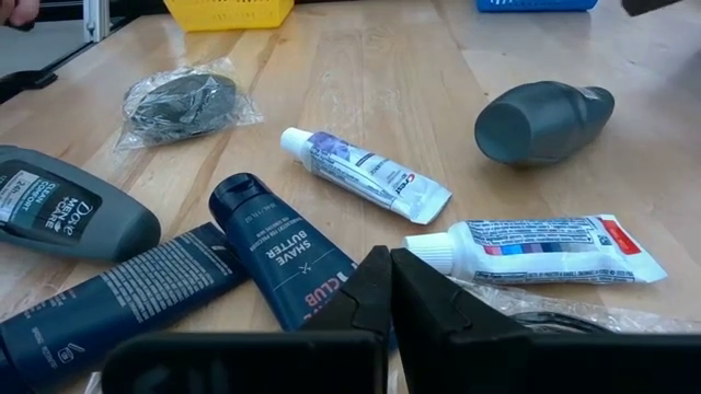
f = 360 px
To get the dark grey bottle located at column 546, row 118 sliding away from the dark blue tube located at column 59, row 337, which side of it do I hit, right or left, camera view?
Left.
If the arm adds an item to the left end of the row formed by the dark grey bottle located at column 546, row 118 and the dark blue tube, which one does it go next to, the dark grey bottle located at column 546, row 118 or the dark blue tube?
The dark blue tube.
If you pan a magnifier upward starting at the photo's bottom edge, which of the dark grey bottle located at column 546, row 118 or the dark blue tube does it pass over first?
The dark blue tube.
